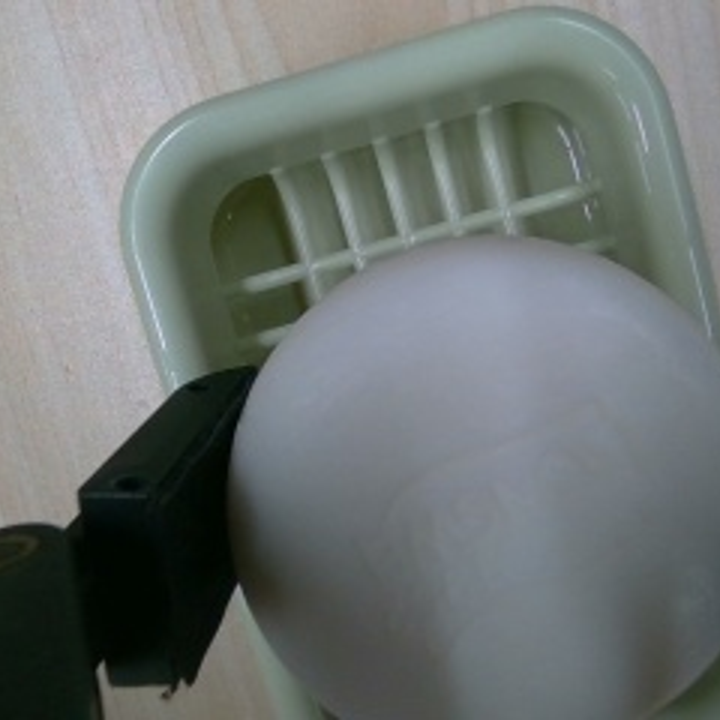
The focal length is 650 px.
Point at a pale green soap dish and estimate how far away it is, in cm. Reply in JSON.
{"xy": [490, 127], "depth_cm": 11.1}
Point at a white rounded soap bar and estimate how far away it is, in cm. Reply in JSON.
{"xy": [499, 487], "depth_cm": 6.2}
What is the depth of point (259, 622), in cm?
7.3
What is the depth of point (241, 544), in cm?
7.1
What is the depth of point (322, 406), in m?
0.064
